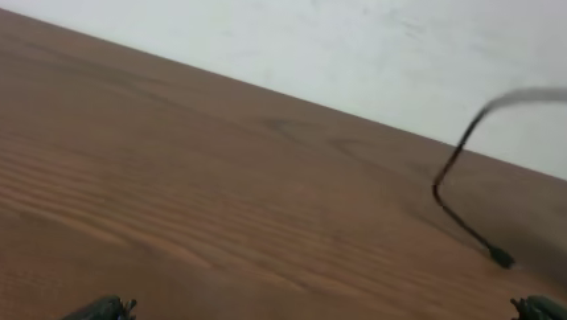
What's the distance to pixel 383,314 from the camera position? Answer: 31.9 centimetres.
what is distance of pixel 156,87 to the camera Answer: Maybe 53.8 centimetres.
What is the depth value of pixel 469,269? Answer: Around 38.9 centimetres.
